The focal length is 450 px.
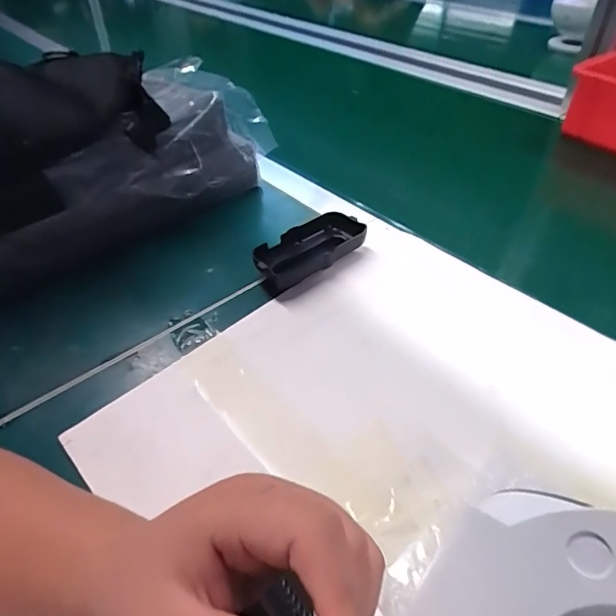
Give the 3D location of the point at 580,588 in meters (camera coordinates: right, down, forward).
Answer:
(0.072, 0.074, 0.120)

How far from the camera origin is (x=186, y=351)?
361 millimetres

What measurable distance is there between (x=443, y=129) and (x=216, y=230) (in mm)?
558

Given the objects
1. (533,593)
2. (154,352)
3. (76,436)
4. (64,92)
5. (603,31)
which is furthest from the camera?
(603,31)

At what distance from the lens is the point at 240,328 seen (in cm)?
37.6

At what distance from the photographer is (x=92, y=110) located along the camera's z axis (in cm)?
39.7

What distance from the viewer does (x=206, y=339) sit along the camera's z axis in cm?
36.8

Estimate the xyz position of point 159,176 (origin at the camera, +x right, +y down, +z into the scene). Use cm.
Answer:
(-14.1, -12.5, 43.4)

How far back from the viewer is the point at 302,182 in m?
0.545

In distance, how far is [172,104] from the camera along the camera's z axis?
0.456 meters

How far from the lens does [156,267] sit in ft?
1.556

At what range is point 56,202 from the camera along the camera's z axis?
0.396 meters

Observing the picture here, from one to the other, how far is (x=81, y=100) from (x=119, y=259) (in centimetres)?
14.5

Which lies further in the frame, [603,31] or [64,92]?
[603,31]

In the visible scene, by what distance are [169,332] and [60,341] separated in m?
0.152

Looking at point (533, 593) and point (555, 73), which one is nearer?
point (533, 593)

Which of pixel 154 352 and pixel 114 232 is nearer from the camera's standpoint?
pixel 154 352

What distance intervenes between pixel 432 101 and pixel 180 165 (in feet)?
1.789

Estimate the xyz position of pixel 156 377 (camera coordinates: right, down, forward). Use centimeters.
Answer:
(-11.3, 5.2, 33.9)

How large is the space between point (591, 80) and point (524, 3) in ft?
6.463

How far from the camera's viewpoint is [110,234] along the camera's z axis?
0.440 metres

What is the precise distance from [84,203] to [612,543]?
0.434 m

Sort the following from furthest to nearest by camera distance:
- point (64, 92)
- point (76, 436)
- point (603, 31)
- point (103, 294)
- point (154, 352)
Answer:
1. point (603, 31)
2. point (103, 294)
3. point (64, 92)
4. point (154, 352)
5. point (76, 436)
